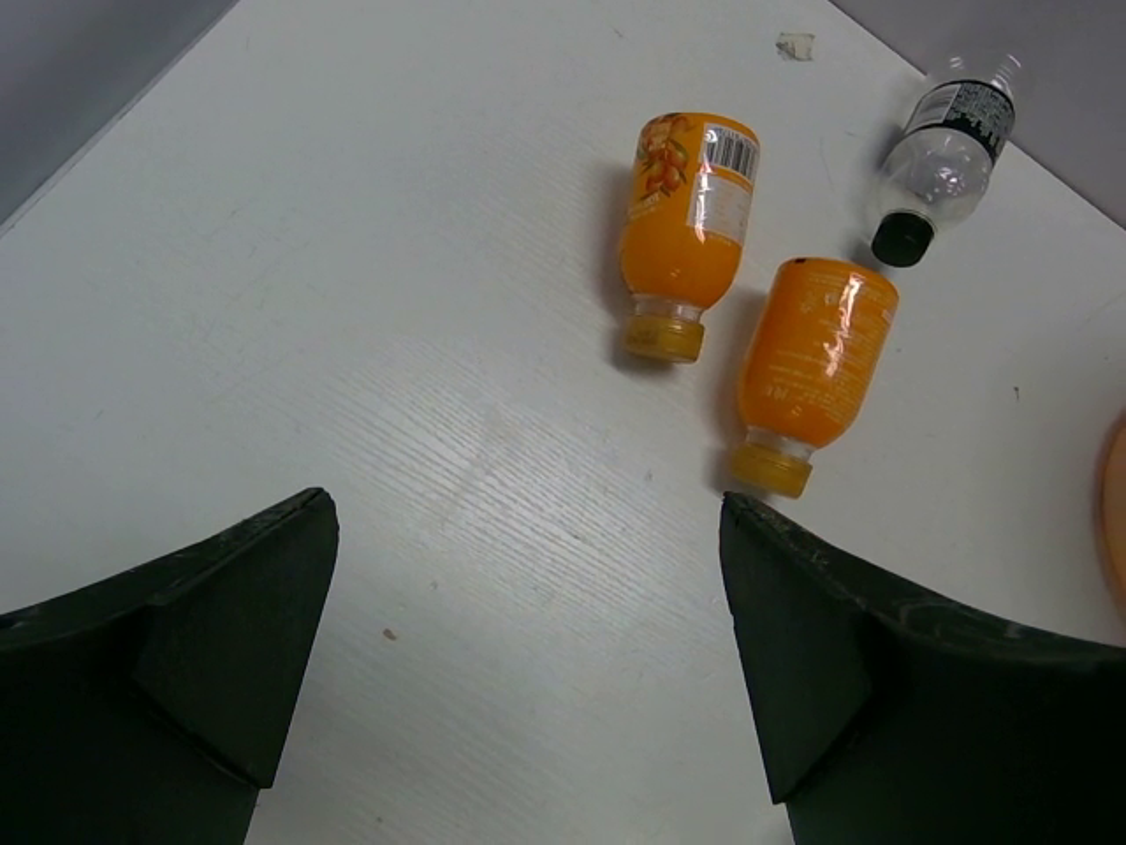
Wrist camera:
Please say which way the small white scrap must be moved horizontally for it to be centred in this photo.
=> left
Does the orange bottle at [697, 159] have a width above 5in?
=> No
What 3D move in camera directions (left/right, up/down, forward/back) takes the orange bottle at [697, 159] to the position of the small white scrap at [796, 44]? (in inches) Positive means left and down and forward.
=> [-3.6, -4.8, 4.7]
